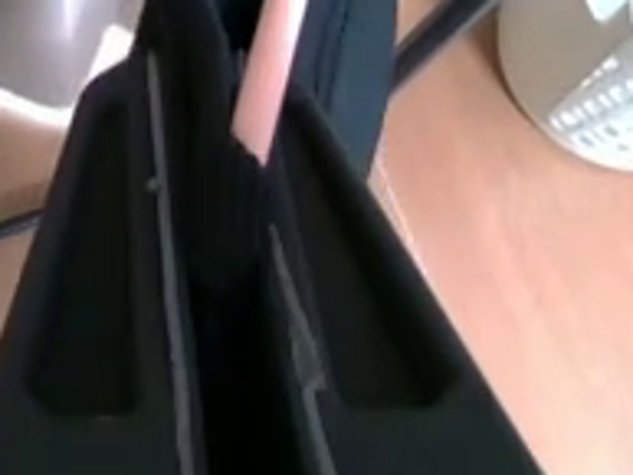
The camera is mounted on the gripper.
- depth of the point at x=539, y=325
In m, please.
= 1.38
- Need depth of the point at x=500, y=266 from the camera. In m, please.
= 1.39
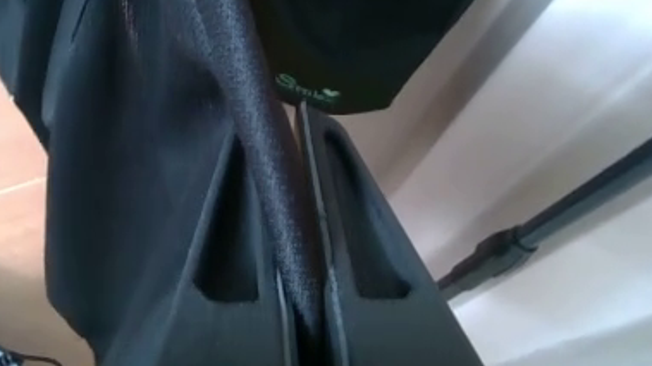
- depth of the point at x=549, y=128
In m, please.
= 0.68
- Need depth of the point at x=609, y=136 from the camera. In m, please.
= 0.65
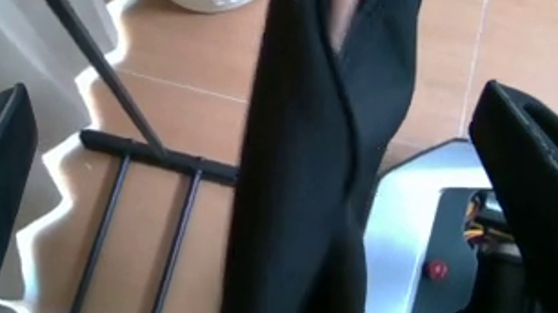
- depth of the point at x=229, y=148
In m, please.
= 1.35
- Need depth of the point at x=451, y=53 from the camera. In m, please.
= 1.42
